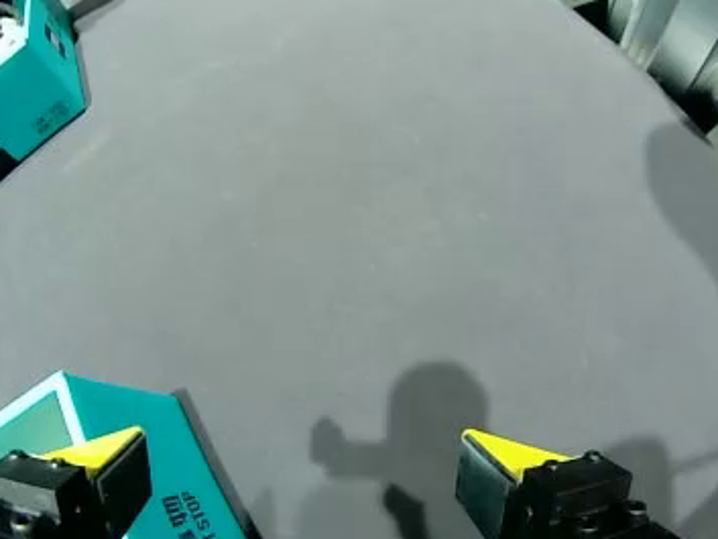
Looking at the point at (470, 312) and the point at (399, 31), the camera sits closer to the point at (470, 312).
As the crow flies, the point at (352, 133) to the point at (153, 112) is 24 cm.
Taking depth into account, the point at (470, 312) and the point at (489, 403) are 7 cm apart.
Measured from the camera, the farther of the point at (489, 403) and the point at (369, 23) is the point at (369, 23).
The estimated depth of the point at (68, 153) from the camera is 43 cm.
